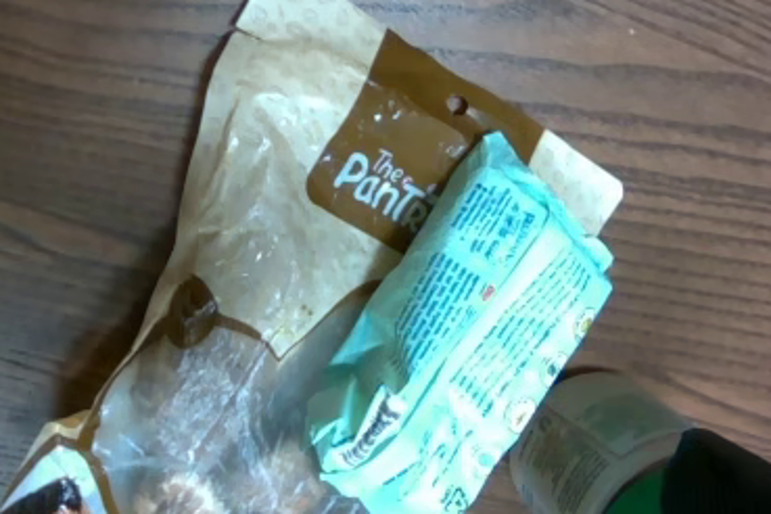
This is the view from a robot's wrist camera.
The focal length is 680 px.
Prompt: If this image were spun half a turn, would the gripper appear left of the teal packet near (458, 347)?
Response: No.

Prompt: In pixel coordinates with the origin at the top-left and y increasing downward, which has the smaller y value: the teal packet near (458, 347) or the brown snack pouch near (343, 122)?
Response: The brown snack pouch.

